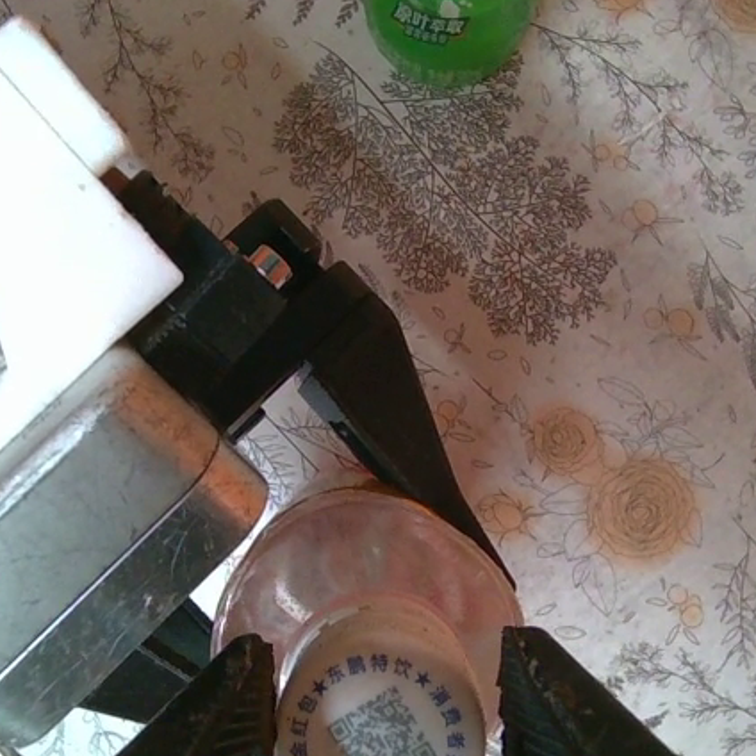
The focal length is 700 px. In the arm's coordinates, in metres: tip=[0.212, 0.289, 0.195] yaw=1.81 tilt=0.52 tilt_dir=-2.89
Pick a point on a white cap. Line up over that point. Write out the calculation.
White cap: pixel (382, 733)
Going straight down, the gripper lands at: (389, 665)
Gap right in the image ≈ -0.001 m
Gap up in the image ≈ -0.008 m
Image right, in the arm's axes = (cos(yaw), sin(yaw)) = (cos(1.81), sin(1.81)) = (-0.237, 0.972)
Image up, in the arm's axes = (-sin(yaw), cos(yaw)) = (-0.972, -0.237)
Move = gap right * image right + gap up * image up = -0.001 * (-0.237, 0.972) + (-0.008) * (-0.972, -0.237) = (0.008, 0.001) m
Target = tip + move = (0.212, 0.289) + (0.008, 0.001) = (0.220, 0.290) m
Length of the move = sqrt(0.008^2 + 0.001^2) = 0.008 m
Already lined up (within 0.02 m)? 0.008 < 0.02, so yes
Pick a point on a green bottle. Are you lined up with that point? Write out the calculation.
Green bottle: pixel (441, 41)
Going straight down, the gripper lands at: (389, 665)
Gap right in the image ≈ 0.021 m
Gap up in the image ≈ 0.180 m
Image right, in the arm's axes = (cos(yaw), sin(yaw)) = (cos(1.81), sin(1.81)) = (-0.237, 0.972)
Image up, in the arm's axes = (-sin(yaw), cos(yaw)) = (-0.972, -0.237)
Move = gap right * image right + gap up * image up = 0.021 * (-0.237, 0.972) + 0.180 * (-0.972, -0.237) = (-0.180, -0.022) m
Target = tip + move = (0.212, 0.289) + (-0.180, -0.022) = (0.032, 0.267) m
Length of the move = sqrt((-0.180)^2 + (-0.022)^2) = 0.181 m
Lined up (within 0.02 m)? 0.181 >= 0.02, so no
